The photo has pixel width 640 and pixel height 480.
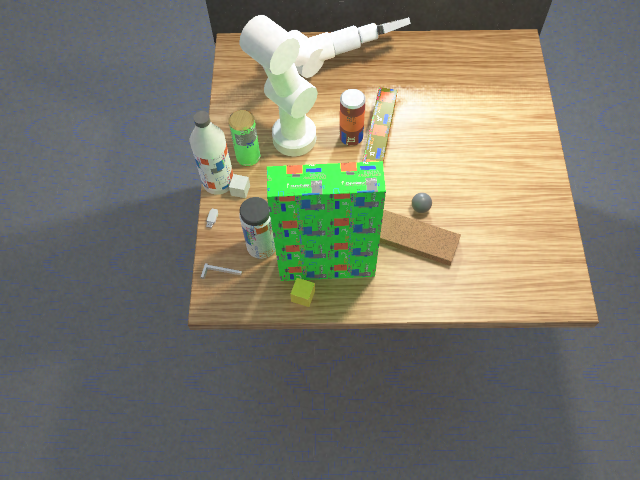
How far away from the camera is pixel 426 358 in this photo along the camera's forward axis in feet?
6.351

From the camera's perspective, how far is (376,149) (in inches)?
57.02

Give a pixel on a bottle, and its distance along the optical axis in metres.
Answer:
(211, 154), 1.317 metres

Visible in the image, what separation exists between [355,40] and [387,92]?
0.135 metres

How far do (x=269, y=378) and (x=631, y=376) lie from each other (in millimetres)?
1020

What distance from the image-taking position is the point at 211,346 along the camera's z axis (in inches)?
77.32

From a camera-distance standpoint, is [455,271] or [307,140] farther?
[307,140]

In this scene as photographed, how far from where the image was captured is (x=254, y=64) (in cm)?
161.7

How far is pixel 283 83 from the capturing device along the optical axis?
50.67 inches

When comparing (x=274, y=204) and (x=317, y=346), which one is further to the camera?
(x=317, y=346)

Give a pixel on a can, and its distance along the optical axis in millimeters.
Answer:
[244,137], 1382 millimeters

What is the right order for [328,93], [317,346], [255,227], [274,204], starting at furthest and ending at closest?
[317,346] > [328,93] > [255,227] > [274,204]

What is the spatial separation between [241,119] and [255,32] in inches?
8.76

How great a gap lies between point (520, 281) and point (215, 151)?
2.137 ft

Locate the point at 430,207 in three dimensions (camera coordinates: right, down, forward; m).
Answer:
(0.227, -0.067, 1.390)

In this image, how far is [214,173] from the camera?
137.3 centimetres

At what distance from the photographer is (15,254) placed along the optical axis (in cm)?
211.9

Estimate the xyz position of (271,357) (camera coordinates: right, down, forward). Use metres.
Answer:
(-0.140, 0.338, 1.945)

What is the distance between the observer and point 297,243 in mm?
1207
